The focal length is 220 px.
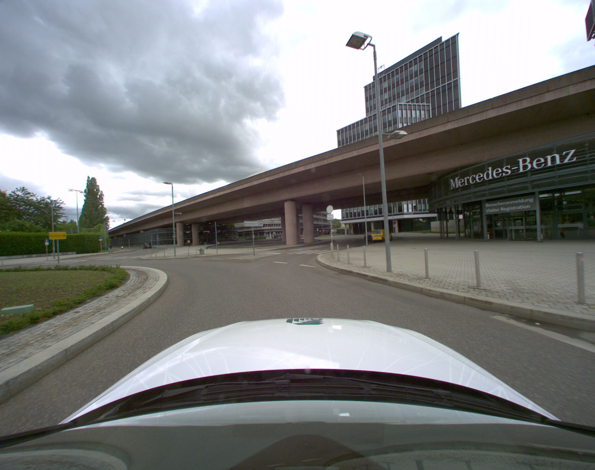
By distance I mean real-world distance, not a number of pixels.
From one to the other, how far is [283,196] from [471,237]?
27541 mm

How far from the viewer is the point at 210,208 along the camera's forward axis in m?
56.6

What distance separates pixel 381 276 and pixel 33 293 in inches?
432

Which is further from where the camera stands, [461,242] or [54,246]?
[54,246]

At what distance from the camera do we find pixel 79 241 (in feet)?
139

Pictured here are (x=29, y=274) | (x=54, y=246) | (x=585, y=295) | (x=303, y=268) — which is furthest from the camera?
(x=54, y=246)

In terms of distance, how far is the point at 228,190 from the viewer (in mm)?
42238

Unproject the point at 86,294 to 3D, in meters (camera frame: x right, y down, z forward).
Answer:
(-5.66, 1.58, 5.86)

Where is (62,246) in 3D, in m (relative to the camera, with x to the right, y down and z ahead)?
(-42.92, 2.25, 39.98)

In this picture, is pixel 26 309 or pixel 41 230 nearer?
pixel 26 309

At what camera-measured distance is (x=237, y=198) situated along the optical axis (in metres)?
47.2

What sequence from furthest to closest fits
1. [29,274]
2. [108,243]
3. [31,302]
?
[108,243] > [29,274] > [31,302]

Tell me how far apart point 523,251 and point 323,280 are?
12359mm

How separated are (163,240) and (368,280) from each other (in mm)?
87783

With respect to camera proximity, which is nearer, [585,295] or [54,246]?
[585,295]

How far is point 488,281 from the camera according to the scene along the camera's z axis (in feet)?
19.4

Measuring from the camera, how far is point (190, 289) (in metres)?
7.34

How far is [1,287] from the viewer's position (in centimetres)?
806

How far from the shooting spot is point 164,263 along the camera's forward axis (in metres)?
19.5

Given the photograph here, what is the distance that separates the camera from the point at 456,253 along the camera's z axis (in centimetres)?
1370

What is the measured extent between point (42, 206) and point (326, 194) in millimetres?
51131

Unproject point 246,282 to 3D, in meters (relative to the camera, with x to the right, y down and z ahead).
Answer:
(-2.00, 1.76, 8.09)

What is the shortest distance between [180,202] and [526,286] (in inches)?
2515
